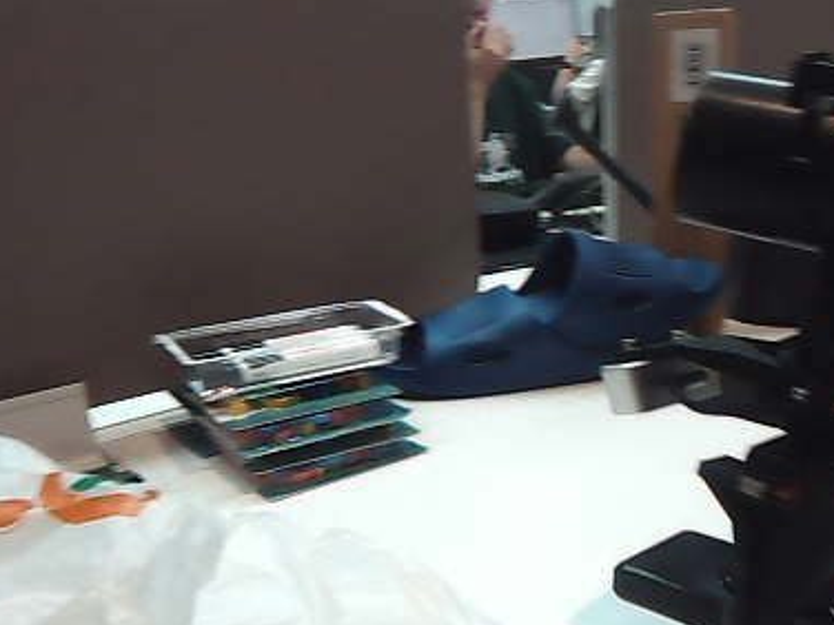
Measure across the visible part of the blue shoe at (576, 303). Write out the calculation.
Physical size ≈ 25.1 cm
Edge pixels: (413, 396), (664, 254)
Size in the image = √((664 - 413)² + (396 - 254)²) = 288 px
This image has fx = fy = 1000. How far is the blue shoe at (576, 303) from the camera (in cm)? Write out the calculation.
Depth = focal length · physical size / size in the image = 1000 · 25.1 / 288 = 87.2 cm
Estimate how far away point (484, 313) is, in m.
0.857
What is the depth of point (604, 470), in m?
0.675
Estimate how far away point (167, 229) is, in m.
0.805
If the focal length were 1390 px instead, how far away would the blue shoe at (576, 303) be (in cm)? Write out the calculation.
Depth = focal length · physical size / size in the image = 1390 · 25.1 / 288 = 121.1 cm
